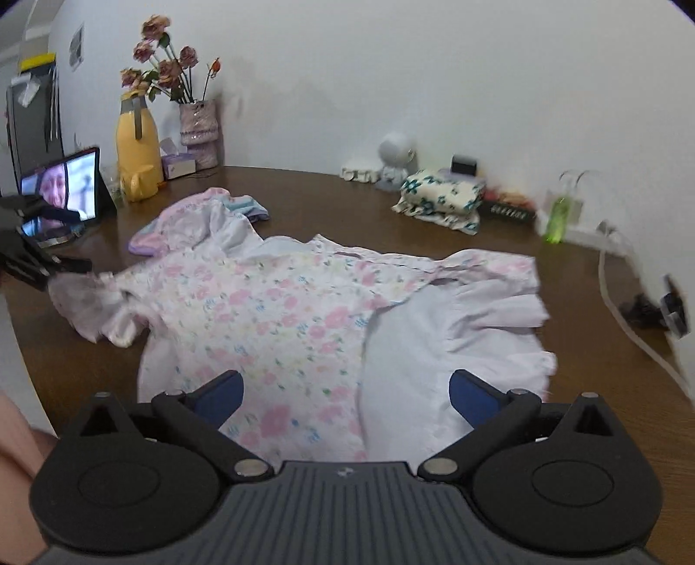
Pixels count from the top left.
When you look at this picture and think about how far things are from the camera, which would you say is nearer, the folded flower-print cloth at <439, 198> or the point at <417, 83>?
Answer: The folded flower-print cloth at <439, 198>.
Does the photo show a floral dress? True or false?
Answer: True.
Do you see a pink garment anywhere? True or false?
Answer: True.
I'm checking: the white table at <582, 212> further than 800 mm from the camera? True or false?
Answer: Not found.
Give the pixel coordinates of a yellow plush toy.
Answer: No yellow plush toy in this image.
